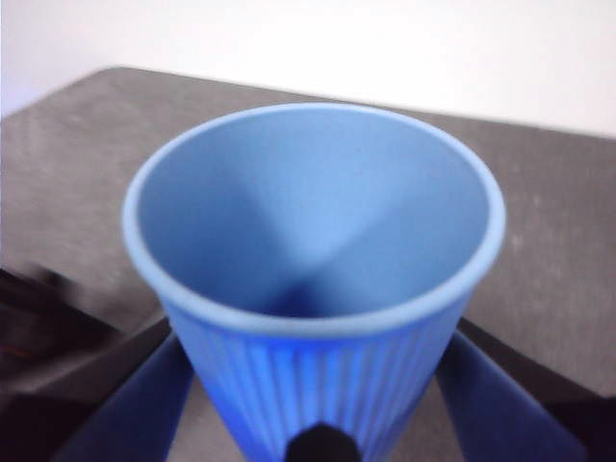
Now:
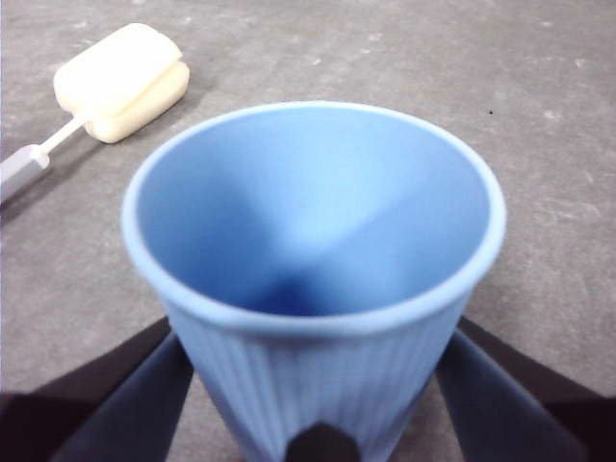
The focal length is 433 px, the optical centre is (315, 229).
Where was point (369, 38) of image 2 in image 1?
hidden
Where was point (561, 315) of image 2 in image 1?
hidden
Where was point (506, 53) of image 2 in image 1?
hidden
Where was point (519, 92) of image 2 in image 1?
hidden
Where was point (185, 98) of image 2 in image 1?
hidden
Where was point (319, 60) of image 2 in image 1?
hidden
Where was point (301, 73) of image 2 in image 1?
hidden
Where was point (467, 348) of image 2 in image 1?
on the gripper
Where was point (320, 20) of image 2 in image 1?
hidden
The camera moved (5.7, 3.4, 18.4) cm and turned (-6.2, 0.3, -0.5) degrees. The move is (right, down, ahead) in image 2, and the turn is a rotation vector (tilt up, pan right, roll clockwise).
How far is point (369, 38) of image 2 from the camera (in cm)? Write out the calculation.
In image 1: hidden, so can't triangulate
Estimated depth ~ 37.7 cm
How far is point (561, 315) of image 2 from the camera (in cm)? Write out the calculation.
In image 1: hidden, so can't triangulate
Estimated depth ~ 19.3 cm
